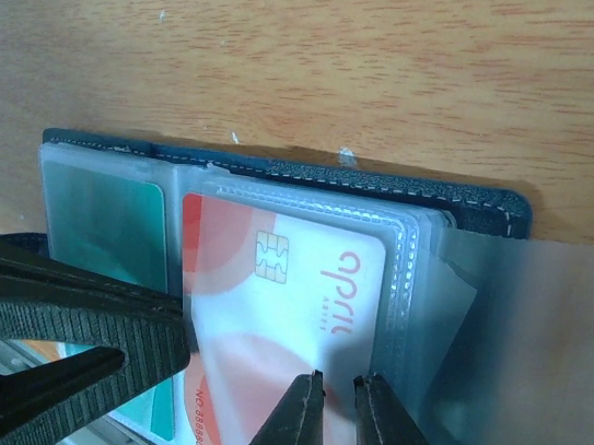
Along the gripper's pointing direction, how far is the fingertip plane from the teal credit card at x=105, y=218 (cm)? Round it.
5
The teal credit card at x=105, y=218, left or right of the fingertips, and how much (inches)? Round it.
left 3
